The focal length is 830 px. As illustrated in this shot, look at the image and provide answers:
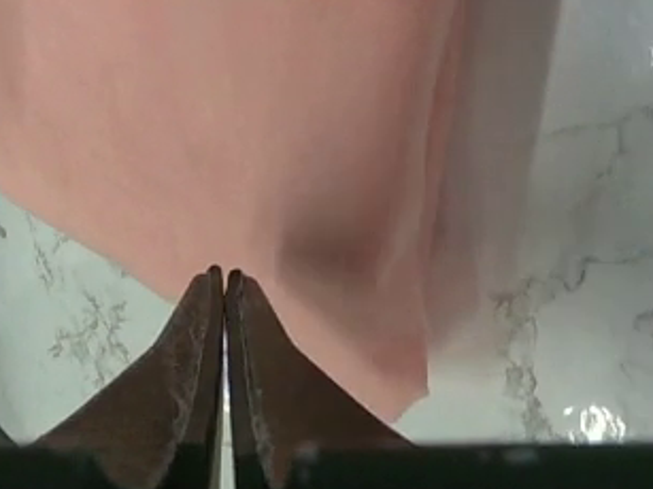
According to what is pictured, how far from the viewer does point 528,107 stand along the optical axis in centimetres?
14.3

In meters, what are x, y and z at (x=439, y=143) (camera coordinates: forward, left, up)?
(0.155, -0.020, 0.019)

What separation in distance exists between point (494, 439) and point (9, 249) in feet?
0.742

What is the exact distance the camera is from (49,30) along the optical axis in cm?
20.4

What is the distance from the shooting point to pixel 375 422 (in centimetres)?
8.7

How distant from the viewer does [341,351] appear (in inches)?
6.56

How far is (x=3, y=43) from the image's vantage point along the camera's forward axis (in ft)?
0.723

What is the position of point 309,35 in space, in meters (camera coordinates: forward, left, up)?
(0.149, 0.003, 0.038)

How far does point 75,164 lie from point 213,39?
0.069m

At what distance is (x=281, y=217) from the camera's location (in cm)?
16.8

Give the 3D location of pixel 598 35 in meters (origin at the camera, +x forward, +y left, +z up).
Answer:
(0.129, -0.041, 0.032)

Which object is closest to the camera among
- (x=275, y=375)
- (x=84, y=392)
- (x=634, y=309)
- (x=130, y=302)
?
(x=275, y=375)

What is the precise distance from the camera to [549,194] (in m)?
0.146

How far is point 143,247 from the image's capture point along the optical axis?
0.683 ft

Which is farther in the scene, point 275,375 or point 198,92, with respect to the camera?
point 198,92

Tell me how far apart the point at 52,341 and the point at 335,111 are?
0.222 meters

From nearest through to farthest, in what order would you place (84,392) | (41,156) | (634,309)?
1. (634,309)
2. (41,156)
3. (84,392)

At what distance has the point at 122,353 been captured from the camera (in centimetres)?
29.0

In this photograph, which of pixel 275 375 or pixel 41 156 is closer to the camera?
pixel 275 375

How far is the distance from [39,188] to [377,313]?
0.119 m

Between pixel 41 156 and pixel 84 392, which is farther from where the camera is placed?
pixel 84 392

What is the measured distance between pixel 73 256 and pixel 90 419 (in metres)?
0.215

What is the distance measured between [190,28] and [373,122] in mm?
49
